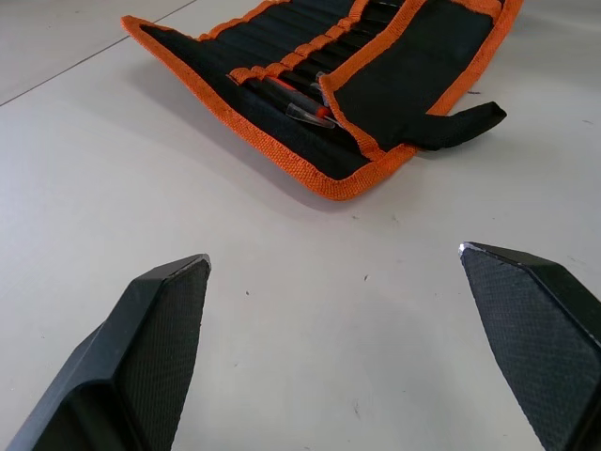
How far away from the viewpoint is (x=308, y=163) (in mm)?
164

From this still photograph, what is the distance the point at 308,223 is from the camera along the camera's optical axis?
15.5 cm

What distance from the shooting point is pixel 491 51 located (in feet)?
0.760

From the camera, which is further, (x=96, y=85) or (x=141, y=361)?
(x=96, y=85)

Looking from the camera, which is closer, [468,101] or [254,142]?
[254,142]

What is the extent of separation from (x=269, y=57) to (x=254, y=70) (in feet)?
0.089

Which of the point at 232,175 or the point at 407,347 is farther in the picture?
the point at 232,175

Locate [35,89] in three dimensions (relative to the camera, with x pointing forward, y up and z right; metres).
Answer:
(0.208, 0.077, -0.151)

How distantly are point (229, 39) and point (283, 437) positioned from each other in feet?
0.761

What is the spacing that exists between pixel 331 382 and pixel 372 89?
0.516 ft

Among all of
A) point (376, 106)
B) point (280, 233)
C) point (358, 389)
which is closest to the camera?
point (358, 389)

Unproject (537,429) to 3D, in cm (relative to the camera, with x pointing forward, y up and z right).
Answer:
(6.8, -3.9, 4.5)

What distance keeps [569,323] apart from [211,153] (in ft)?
0.515

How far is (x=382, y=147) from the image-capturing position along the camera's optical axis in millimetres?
183

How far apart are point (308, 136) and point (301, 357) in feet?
0.332

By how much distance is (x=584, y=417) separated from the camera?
59 mm

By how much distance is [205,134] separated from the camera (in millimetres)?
189

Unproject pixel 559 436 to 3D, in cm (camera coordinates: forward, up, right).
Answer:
(6.3, -3.7, 4.5)

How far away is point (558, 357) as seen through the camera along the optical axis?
0.064 m

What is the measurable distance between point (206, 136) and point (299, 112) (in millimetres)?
49

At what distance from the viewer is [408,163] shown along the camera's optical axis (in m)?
0.179

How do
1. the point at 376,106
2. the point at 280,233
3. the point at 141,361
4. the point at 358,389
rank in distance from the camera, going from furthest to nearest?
the point at 376,106
the point at 280,233
the point at 358,389
the point at 141,361

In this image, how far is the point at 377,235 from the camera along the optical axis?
15.2 cm
